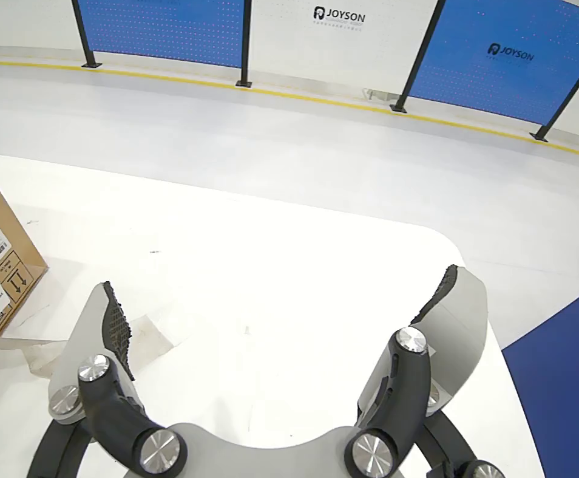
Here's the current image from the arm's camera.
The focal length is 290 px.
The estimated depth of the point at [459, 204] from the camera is 1.77 meters.
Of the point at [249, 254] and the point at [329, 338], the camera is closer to the point at [329, 338].
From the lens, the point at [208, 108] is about 2.15 meters away.
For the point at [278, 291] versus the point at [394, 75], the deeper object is the point at [394, 75].
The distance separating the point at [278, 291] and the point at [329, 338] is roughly 0.08 meters.
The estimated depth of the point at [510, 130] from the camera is 2.74 meters.
